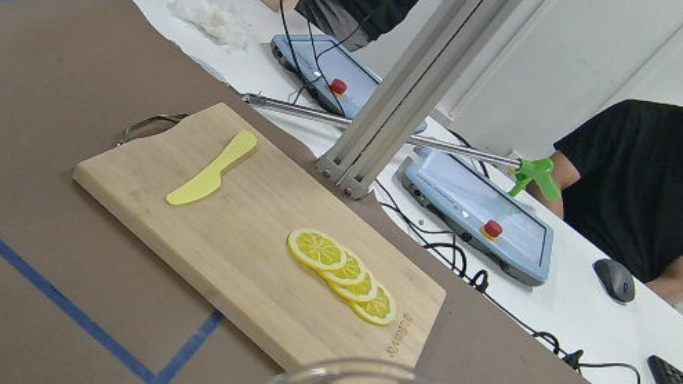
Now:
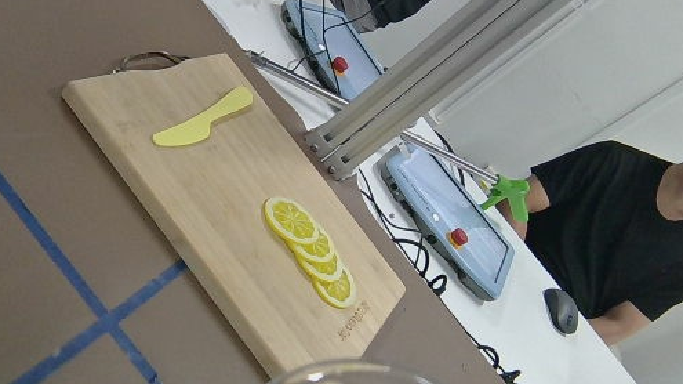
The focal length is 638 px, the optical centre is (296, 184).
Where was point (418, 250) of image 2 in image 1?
[453, 251]
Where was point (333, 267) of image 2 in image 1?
[367, 286]
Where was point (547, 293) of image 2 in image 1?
[596, 265]
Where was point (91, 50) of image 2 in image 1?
[93, 128]
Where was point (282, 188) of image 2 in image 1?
[302, 220]
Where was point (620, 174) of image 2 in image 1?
[644, 131]
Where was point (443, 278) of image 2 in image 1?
[483, 273]
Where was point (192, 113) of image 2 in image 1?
[200, 167]
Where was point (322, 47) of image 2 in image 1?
[317, 74]
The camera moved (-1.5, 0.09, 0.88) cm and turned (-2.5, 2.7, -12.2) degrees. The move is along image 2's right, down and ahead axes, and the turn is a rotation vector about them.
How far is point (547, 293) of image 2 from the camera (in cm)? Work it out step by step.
Match in image 1: (596, 265)
Lens distortion: small
Without the rotation = (596, 265) rotated by (2.5, -2.7, 12.2) degrees = (538, 292)
Disparity in x = 538 − 547 = -9 px, too small to triangulate
Depth ≈ 130.3 cm
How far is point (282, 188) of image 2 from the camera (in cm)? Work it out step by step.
Match in image 1: (302, 220)
Lens distortion: small
Without the rotation = (302, 220) rotated by (2.5, -2.7, 12.2) degrees = (267, 190)
Disparity in x = 267 − 282 = -15 px
Pixels from centre = 267 − 296 = -29 px
Depth = (focal length × move right − pixels from centre × move ahead) / disparity = (638 × (-1.5) − (-29) × 0.88) / (-15) = (-957 − (-25.52)) / (-15) = -931.48 / (-15) = 62.1 cm
